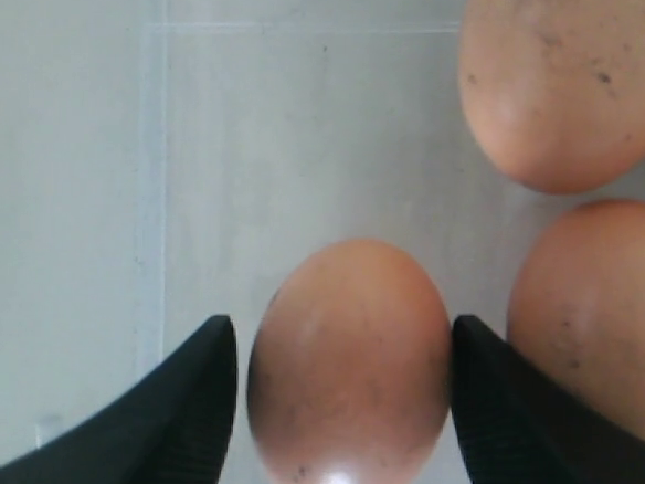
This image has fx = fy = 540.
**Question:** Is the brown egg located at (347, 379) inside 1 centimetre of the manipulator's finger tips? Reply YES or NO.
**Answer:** NO

